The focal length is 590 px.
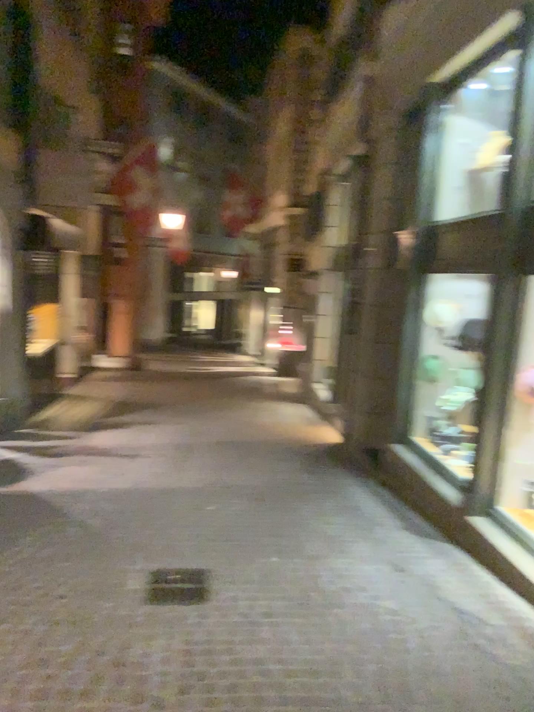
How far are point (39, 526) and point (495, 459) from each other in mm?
3564

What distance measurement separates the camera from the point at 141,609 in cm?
339

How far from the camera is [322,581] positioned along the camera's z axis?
386cm

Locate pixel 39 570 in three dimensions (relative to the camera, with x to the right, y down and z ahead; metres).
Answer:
(-1.46, 1.42, 3.79)

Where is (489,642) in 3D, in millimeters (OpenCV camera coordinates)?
(1206, 1587, 3184)

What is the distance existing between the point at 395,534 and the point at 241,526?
1.24 metres

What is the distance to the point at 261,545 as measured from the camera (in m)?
4.44

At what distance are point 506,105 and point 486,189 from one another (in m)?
0.61

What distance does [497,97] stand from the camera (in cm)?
457

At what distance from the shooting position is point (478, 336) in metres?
4.66

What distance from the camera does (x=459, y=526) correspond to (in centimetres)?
458

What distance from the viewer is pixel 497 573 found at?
399cm

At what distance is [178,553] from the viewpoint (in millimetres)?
4195

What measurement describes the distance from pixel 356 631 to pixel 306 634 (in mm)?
282

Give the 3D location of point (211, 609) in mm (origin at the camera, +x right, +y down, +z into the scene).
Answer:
(-317, 1515, 3428)

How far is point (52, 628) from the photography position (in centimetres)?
310
